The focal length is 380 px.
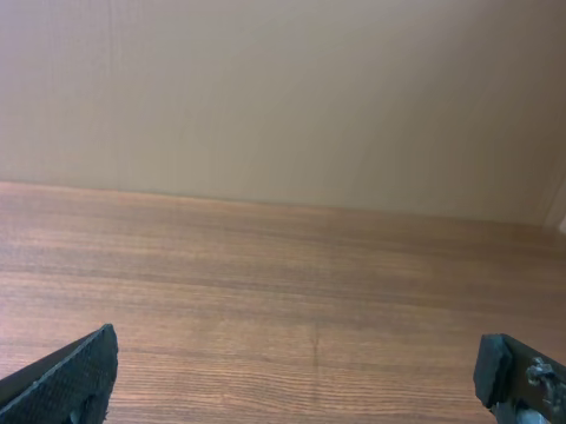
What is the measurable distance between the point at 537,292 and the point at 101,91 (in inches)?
25.86

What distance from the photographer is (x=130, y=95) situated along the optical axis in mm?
569

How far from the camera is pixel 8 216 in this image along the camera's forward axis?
1.692ft

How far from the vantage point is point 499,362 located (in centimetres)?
8.6

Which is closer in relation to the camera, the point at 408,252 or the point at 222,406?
the point at 222,406

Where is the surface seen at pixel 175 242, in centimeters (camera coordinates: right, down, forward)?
(-13.7, 3.9, 49.8)

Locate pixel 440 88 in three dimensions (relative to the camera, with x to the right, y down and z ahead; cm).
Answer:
(24.2, -18.9, 57.3)

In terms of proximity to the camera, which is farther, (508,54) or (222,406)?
(508,54)

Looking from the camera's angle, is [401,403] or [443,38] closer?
[401,403]

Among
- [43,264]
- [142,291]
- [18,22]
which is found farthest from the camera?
[18,22]

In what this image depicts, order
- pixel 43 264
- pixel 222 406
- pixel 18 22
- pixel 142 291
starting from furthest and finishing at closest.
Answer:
1. pixel 18 22
2. pixel 43 264
3. pixel 142 291
4. pixel 222 406

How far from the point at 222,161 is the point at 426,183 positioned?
0.340 metres

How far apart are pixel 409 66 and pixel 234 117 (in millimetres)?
274

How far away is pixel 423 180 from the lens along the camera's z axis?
2.077 ft

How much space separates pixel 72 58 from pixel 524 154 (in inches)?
28.12

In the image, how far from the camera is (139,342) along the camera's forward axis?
34.1cm

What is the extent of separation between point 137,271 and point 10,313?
0.118 m

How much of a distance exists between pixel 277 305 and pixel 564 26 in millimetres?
580

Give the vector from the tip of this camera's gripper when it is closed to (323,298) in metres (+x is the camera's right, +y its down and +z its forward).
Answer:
(0.041, 0.061, 0.327)

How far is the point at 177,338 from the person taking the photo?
34.9 centimetres

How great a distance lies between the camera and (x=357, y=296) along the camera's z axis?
43.0 centimetres

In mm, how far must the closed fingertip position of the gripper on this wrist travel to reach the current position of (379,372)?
274

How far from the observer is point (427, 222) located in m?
0.630

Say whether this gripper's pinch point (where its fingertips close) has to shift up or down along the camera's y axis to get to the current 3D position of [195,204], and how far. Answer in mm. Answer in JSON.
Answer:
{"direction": "up", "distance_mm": 46}

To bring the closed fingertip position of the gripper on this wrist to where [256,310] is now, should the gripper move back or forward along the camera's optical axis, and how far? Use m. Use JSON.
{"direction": "forward", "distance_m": 0.299}

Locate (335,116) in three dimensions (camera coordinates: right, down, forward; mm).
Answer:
(81, -148, 586)

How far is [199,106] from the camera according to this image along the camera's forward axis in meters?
0.577
